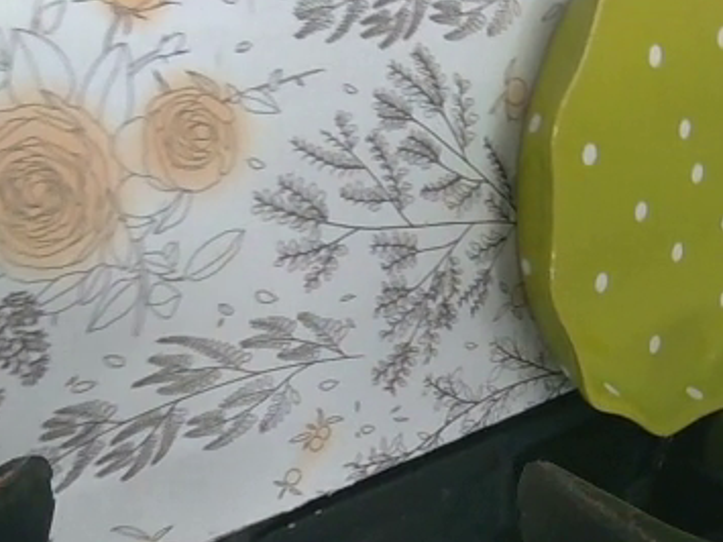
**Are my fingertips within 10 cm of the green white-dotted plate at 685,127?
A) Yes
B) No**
B) No

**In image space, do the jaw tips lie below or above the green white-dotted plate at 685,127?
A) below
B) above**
A) below

